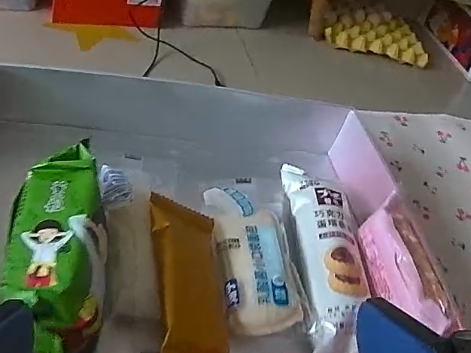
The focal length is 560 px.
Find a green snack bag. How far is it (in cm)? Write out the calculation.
Pixel: (55, 256)
Edge pixels: (6, 246), (106, 251)
Size in pixels = sqrt((106 - 6)**2 + (251 - 246)**2) = 100 px
Real size ~ 4.2 cm
Depth = focal length * real size / size in pixels = 560 * 4.2 / 100 = 23.5 cm
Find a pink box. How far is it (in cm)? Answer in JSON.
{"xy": [192, 137], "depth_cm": 37.6}
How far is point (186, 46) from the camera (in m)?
1.115
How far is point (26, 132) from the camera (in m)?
0.343
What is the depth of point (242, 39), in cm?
118.4
